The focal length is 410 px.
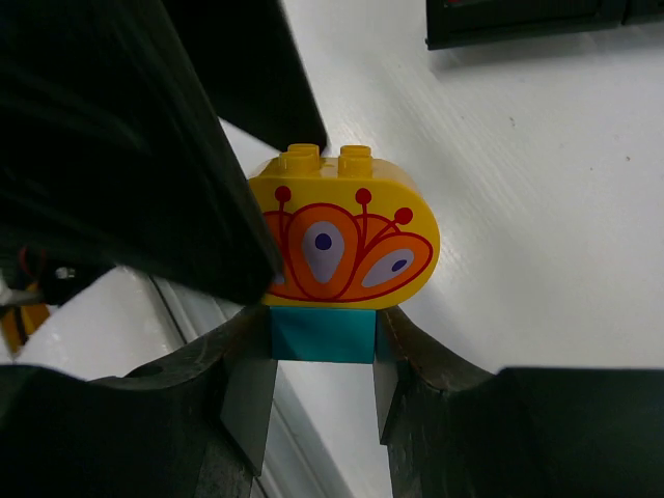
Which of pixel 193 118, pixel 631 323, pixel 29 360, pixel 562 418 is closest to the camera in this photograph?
pixel 562 418

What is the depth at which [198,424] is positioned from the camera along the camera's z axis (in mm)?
63

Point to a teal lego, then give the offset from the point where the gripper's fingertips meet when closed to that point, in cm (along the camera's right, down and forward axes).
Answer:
(324,334), offset (0.1, 0.8, -2.5)

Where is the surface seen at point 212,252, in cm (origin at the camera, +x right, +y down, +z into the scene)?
(-2.5, 0.1, 7.9)

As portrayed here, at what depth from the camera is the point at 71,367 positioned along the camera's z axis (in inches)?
13.31

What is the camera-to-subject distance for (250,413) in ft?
0.319

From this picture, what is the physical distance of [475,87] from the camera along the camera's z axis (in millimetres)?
296

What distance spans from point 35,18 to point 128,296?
1.019 feet

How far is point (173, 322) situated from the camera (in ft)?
1.100

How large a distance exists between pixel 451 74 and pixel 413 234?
0.237 meters

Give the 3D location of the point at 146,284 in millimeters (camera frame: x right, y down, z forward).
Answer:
(-162, 32, 339)

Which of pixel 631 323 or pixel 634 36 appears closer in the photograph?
pixel 631 323

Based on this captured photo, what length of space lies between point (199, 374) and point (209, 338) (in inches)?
0.93

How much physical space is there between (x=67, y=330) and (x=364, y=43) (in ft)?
1.125

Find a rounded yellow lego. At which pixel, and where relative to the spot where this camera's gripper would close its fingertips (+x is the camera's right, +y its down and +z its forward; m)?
(342, 239), offset (0.006, -0.021, -0.038)

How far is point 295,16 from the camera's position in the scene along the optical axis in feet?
1.114

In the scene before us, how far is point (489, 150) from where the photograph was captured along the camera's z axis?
288 mm

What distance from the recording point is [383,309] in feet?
0.388
